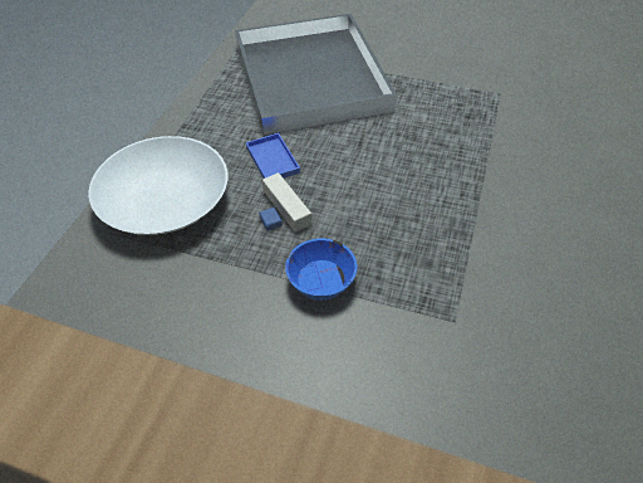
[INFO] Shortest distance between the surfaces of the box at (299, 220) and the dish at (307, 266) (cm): 3.9 cm
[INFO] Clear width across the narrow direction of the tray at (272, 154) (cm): 4.6 cm
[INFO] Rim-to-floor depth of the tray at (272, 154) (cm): 0.8 cm
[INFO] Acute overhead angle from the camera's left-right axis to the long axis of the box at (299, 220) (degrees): 58 degrees
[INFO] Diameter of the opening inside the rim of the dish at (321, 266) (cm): 7.5 cm
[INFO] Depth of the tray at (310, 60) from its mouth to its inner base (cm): 2.4 cm
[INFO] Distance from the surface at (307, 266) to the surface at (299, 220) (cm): 6.0 cm
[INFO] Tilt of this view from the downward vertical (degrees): 39 degrees
